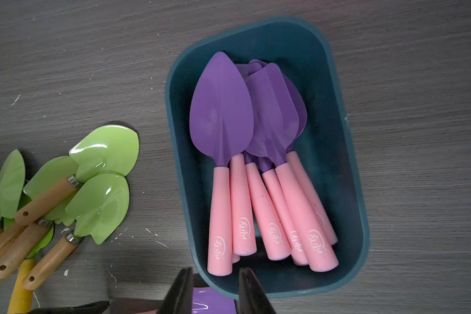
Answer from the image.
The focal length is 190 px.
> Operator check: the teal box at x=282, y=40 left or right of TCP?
right
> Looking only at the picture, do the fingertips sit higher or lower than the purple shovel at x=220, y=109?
lower
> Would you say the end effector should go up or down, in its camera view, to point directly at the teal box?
up
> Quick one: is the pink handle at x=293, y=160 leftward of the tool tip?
no
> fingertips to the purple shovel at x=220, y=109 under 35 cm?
yes
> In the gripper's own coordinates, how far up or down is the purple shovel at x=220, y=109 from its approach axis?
up by 5.0 cm
